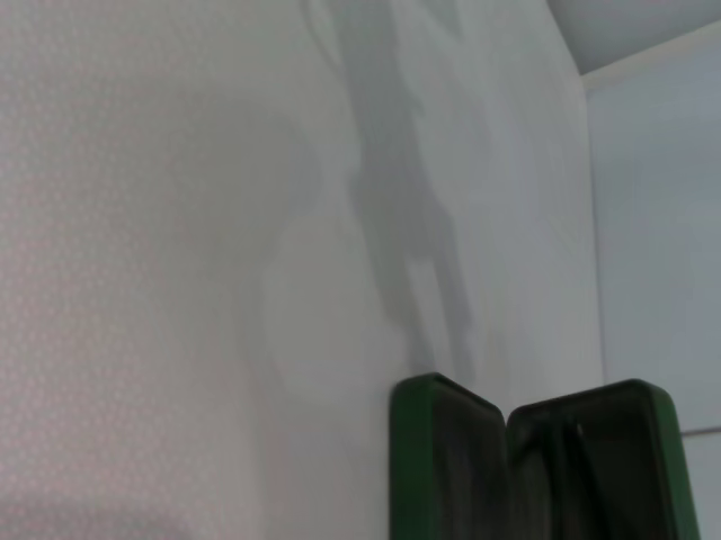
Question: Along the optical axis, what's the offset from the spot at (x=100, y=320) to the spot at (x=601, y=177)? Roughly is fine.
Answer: ~17 inches.

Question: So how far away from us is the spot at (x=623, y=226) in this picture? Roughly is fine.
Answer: ~22 inches.

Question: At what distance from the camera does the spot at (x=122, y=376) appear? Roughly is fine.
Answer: ~7 inches.

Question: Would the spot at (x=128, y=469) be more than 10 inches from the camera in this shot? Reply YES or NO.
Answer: NO.

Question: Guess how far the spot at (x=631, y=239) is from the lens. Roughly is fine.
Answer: ~22 inches.

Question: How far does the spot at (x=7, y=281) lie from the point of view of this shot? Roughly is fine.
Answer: ~6 inches.

